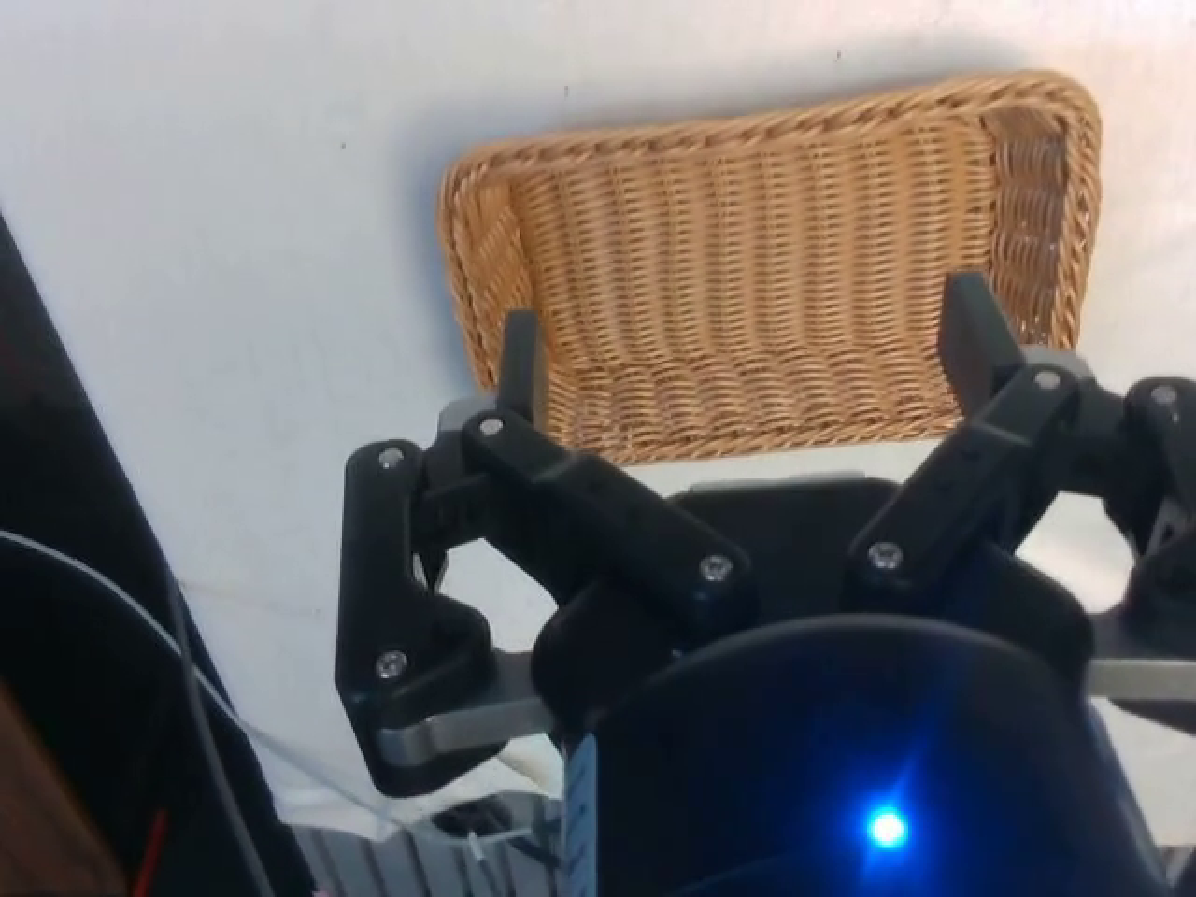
What depth does the camera see the wicker basket at? A rough figure will do. Answer: 23 inches
What's the end-to-end length of the wicker basket? A rough figure will do. Answer: 12 inches
